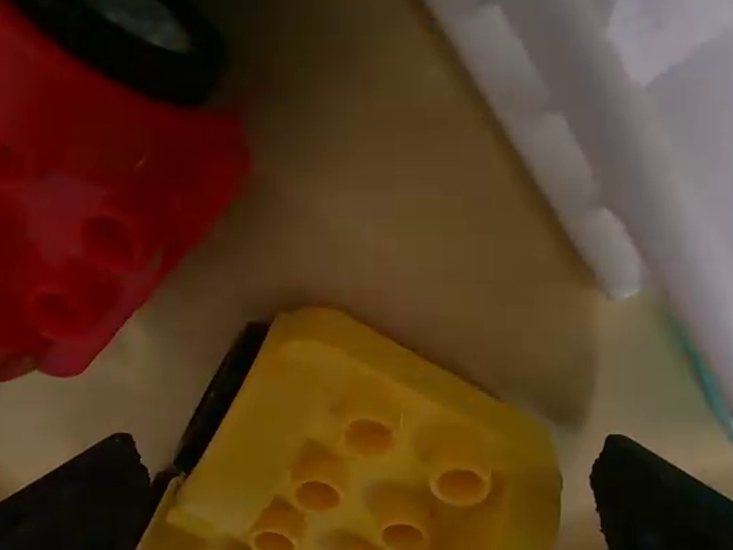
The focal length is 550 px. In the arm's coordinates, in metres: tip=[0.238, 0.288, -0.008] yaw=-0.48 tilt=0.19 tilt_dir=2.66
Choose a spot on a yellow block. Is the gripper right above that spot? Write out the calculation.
Yellow block: pixel (358, 472)
Spot straight below the gripper: (365, 465)
Error right in the picture ≈ 0.000 m
Error up in the picture ≈ 0.001 m
Picture right, in the arm's axes = (cos(yaw), sin(yaw)) = (cos(-0.48), sin(-0.48)) = (0.887, -0.462)
Picture up, in the arm's axes = (-sin(yaw), cos(yaw)) = (0.462, 0.887)
Move = error right × picture right + error up × picture up = 0.000 × (0.887, -0.462) + 0.001 × (0.462, 0.887) = (0.000, 0.001) m
Target = tip + move = (0.238, 0.288) + (0.000, 0.001) = (0.238, 0.289) m
Distance to move = √(0.000² + 0.001²) = 0.001 m
Lined up (within 0.02 m)? 0.001 < 0.02, so yes
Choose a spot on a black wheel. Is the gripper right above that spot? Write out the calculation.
Black wheel: pixel (114, 13)
Spot straight below the gripper: (365, 465)
Error right in the picture ≈ -0.028 m
Error up in the picture ≈ 0.072 m
Picture right, in the arm's axes = (cos(yaw), sin(yaw)) = (cos(-0.48), sin(-0.48)) = (0.887, -0.462)
Picture up, in the arm's axes = (-sin(yaw), cos(yaw)) = (0.462, 0.887)
Move = error right × picture right + error up × picture up = -0.028 × (0.887, -0.462) + 0.072 × (0.462, 0.887) = (0.008, 0.077) m
Target = tip + move = (0.238, 0.288) + (0.008, 0.077) = (0.246, 0.365) m
Distance to move = √(0.008² + 0.077²) = 0.077 m
Lined up (within 0.02 m)? 0.077 ≥ 0.02, so no
